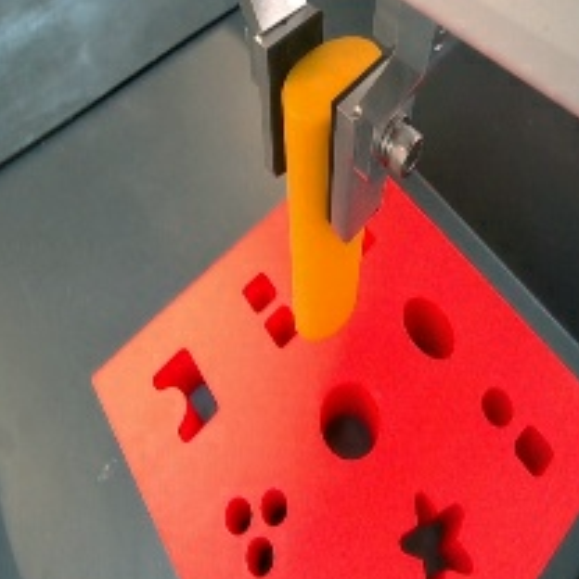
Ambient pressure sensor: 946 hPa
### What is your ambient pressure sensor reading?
946 hPa

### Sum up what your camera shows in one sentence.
A metal gripper holds an orange-yellow peg over a red board with variously shaped holes, on a grey surface.

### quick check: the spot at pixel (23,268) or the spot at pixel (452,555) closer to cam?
The spot at pixel (452,555).

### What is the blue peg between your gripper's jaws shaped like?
The peg is orange-yellow, and it's a rounded rod.

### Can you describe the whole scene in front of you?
My metal gripper is holding an orange-yellow rounded peg above a red board. The board has cut-outs of various shapes, including ovals, small round holes and a star. It rests on a dark grey surface.

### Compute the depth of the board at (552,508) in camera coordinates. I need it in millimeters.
235 millimeters.

